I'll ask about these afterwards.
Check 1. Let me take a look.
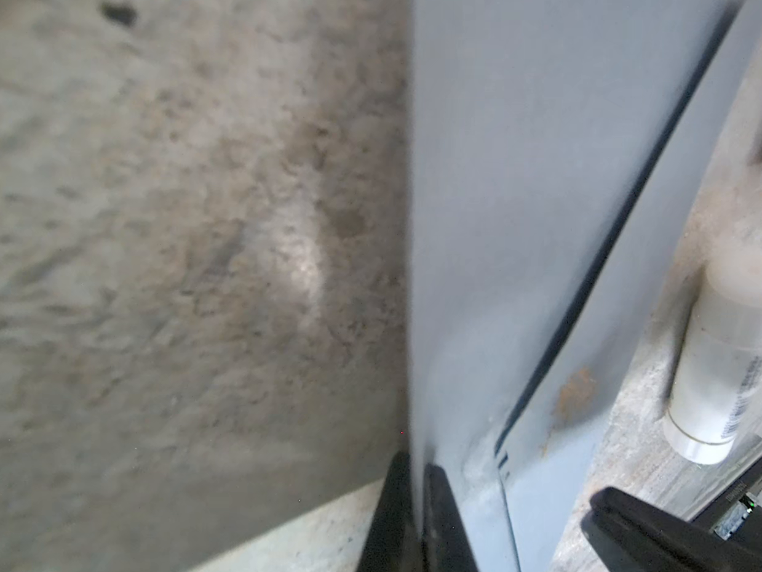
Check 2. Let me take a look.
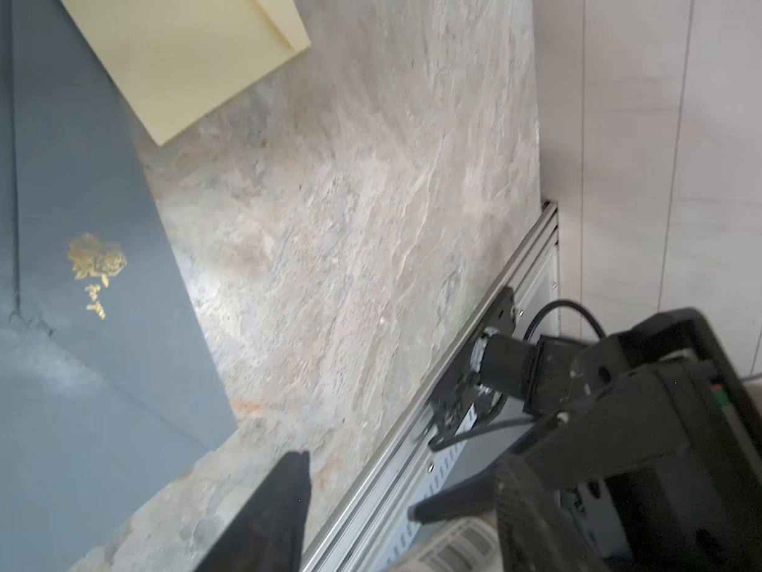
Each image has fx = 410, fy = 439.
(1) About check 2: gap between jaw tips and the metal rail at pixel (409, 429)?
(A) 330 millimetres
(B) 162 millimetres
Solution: (A)
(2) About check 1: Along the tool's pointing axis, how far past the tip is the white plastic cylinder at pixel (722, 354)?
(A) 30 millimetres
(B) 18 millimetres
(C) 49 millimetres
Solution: (C)
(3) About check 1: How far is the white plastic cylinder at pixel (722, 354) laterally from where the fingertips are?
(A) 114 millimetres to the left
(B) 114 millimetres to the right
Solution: (B)
